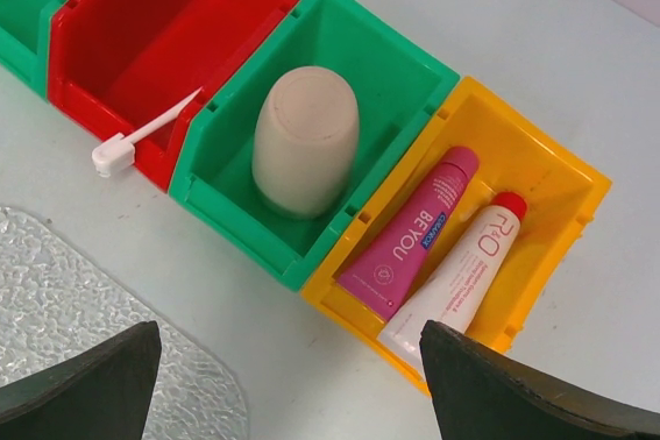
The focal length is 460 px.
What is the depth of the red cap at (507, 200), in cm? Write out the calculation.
True size ≈ 2.5 cm
Opposite edges: (497, 195), (526, 211)
Apparent size = sqrt((526 - 497)^2 + (211 - 195)^2) = 33 px
Depth = focal length * true size / apparent size = 460 * 2.5 / 33 = 34.8 cm
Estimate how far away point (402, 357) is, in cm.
29.4
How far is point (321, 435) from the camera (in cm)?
33.5
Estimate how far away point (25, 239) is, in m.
0.353
